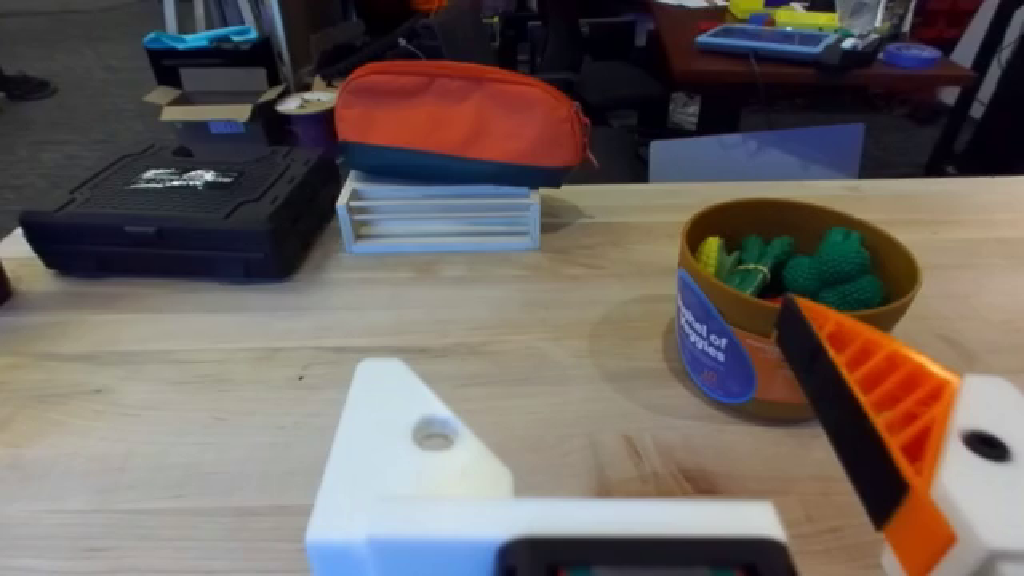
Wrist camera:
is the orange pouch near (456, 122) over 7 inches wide no
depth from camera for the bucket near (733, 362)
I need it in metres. 0.356
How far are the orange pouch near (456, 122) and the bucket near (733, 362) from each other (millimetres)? 319
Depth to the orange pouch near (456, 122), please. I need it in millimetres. 527
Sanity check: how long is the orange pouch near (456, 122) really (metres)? 0.230
